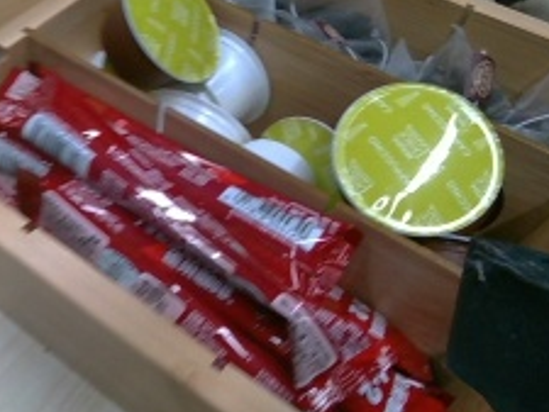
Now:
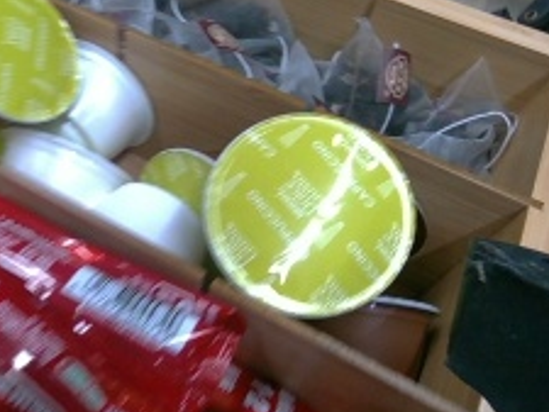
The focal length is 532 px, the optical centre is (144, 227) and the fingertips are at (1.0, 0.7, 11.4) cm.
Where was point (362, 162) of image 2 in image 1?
[462, 122]
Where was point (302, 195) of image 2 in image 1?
[412, 142]
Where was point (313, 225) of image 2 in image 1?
[420, 166]
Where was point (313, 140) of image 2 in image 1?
[423, 103]
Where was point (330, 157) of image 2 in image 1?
[437, 116]
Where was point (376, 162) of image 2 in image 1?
[473, 123]
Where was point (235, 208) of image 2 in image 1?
[357, 149]
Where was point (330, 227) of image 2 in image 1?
[434, 169]
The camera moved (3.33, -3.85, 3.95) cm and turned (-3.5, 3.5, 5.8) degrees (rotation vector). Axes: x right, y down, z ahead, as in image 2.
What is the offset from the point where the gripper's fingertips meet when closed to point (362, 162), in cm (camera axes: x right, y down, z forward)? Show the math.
Match in image 1: (462, 122)
Lens distortion: small
Corrected for the turn = (462, 122) rotated by (3.5, -3.5, -5.8) degrees = (410, 62)
Parallax in y = 62 - 162 = -100 px
Pixels from centre = 62 - 227 = -165 px
Depth = (focal length · move down - pixels from centre · move ahead) / parallax = (532 · (-3.85) - (-165) · 3.95) / (-100) = (-2048.2 - (-651.75)) / (-100) = -1396.45 / (-100) = 14.0 cm
Right of the camera = (x - centre x) · depth / focal length = (362 - 144) · 14.0 / 532 = 5.7 cm
Down from the camera = (y - centre y) · depth / focal length = (162 - 227) · 14.0 / 532 = -1.7 cm
From the fingertips = (right, down, depth) - fingertips = (5.7, -1.7, 14.0) - (1.0, 0.7, 11.4) = (4.7, -2.4, 2.6) cm
Between the fingers? no
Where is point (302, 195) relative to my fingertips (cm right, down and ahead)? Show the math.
Match in image 1: (412, 142)
Lens distortion: small
Corrected for the turn = (412, 142) rotated by (3.5, -3.5, -5.8) degrees = (364, 86)
Parallax in y = 86 - 195 = -109 px
Pixels from centre = 86 - 227 = -141 px
Depth = (focal length · move down - pixels from centre · move ahead) / parallax = (532 · (-3.85) - (-141) · 3.95) / (-109) = (-2048.2 - (-556.95)) / (-109) = -1491.25 / (-109) = 13.7 cm
Right of the camera = (x - centre x) · depth / focal length = (302 - 144) · 13.7 / 532 = 4.1 cm
Down from the camera = (y - centre y) · depth / focal length = (195 - 227) · 13.7 / 532 = -0.8 cm
From the fingertips = (right, down, depth) - fingertips = (4.1, -0.8, 13.7) - (1.0, 0.7, 11.4) = (3.1, -1.5, 2.3) cm
Between the fingers? no
